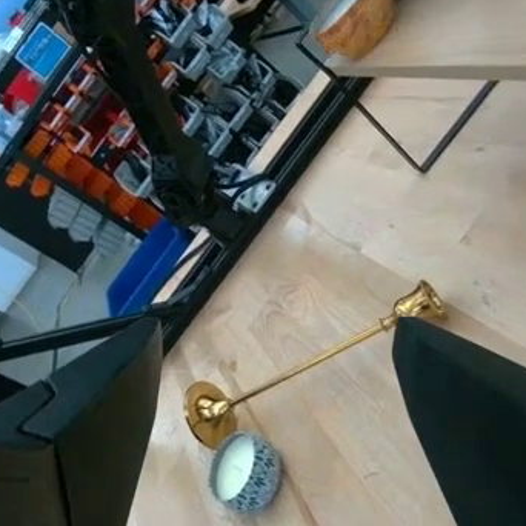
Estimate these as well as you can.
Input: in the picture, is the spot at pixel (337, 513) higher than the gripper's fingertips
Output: No.
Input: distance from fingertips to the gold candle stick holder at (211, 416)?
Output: The gap is 0.384 meters.
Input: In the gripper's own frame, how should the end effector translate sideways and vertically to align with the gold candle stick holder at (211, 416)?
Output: Move 0.027 meters to the left and 0.253 meters down.
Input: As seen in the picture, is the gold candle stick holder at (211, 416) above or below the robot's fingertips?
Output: In the picture, the gold candle stick holder at (211, 416) is below the robot's fingertips.
